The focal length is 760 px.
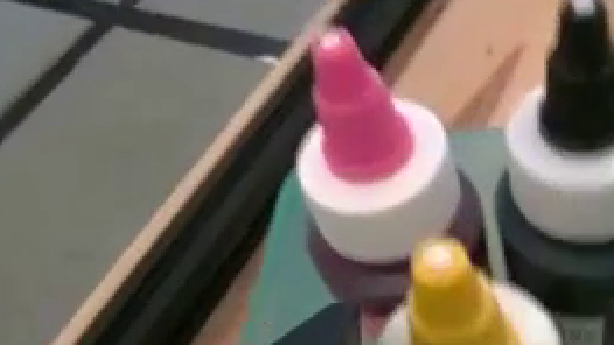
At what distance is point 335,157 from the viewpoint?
0.403 ft

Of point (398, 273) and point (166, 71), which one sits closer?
point (398, 273)

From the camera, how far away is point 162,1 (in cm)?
189.3

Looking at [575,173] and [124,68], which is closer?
[575,173]

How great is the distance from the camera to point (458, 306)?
0.091 metres

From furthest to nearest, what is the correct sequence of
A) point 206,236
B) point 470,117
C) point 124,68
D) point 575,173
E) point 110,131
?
point 124,68
point 110,131
point 470,117
point 206,236
point 575,173

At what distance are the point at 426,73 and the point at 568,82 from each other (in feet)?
0.555

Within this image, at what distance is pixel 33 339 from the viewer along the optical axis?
4.396ft

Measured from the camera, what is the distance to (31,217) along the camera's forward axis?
1.541m

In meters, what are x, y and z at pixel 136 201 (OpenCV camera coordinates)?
(-0.311, 0.057, 1.475)

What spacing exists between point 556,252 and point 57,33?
6.388 ft

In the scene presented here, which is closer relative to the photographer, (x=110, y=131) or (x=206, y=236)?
(x=206, y=236)

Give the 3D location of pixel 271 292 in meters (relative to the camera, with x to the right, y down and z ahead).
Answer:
(-0.010, 0.036, 0.229)

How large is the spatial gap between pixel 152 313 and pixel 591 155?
0.144 metres

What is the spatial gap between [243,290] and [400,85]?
0.097 metres

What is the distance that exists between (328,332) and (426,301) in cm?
1.3

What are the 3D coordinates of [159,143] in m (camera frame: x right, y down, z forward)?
(-0.283, -0.056, 1.561)

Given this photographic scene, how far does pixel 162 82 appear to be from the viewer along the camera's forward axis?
1.689 meters

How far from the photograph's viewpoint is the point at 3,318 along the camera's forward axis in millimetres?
1391

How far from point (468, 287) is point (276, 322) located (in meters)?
0.136

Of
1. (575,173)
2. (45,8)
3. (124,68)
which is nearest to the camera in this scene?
(575,173)

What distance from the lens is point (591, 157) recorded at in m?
0.115

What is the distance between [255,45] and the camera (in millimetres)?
1679
